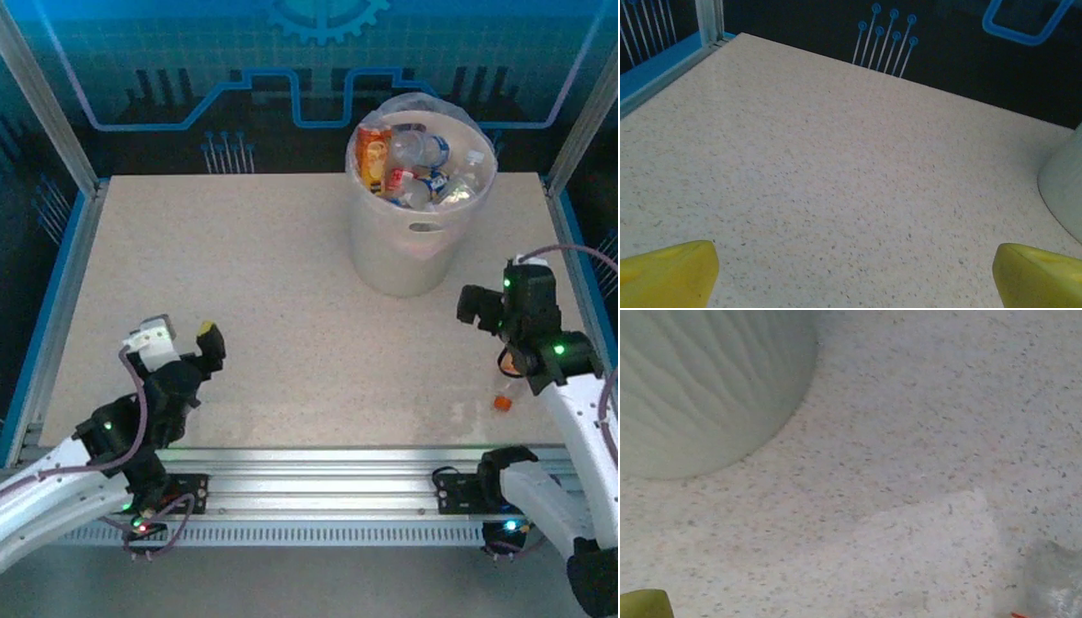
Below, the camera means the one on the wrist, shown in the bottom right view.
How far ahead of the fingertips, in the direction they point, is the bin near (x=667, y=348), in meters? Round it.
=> 0.13
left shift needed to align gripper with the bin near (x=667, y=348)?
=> Yes
